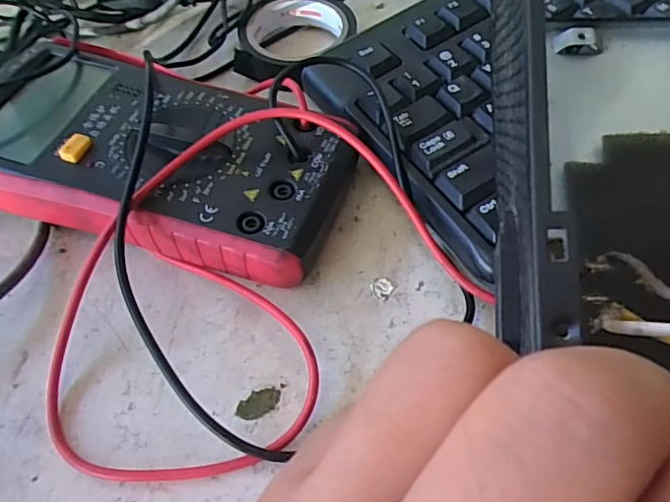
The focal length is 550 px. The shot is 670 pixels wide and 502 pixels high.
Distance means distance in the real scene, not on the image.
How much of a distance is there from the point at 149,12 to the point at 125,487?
252 mm

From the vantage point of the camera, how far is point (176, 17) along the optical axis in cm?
31.8

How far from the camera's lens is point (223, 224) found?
19.8 cm

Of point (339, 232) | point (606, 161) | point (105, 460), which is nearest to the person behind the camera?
point (105, 460)

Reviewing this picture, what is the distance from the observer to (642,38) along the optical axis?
0.215m

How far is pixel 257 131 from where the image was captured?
8.76 inches

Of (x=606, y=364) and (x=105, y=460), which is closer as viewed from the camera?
(x=606, y=364)

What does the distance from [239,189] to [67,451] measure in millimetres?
105

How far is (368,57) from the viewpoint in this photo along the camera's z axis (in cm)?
25.0

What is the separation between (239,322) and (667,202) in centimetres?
15.6

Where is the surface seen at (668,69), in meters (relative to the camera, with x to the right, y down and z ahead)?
(0.126, -0.069, 0.210)

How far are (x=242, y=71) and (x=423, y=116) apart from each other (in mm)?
105

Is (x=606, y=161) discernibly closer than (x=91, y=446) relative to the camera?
No

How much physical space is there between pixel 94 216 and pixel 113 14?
15.8cm

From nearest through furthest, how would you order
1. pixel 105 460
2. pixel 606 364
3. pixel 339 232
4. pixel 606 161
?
pixel 606 364, pixel 105 460, pixel 606 161, pixel 339 232

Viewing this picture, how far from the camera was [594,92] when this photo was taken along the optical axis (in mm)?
209

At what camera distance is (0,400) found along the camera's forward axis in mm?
186

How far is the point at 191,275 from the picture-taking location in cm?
21.5

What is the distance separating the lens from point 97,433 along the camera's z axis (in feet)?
0.584

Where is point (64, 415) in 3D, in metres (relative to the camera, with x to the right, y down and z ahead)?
(-0.090, 0.055, 0.183)

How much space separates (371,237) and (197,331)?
78mm

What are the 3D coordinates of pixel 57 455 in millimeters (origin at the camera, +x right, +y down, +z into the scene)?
(-88, 65, 175)

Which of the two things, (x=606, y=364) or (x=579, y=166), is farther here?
(x=579, y=166)
